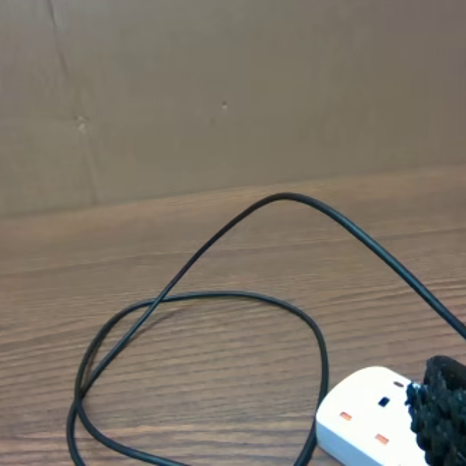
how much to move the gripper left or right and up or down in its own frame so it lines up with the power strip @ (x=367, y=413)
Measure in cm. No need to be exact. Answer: Right: 9 cm, down: 14 cm.
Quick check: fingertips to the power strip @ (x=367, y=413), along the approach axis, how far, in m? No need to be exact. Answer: 0.12 m.
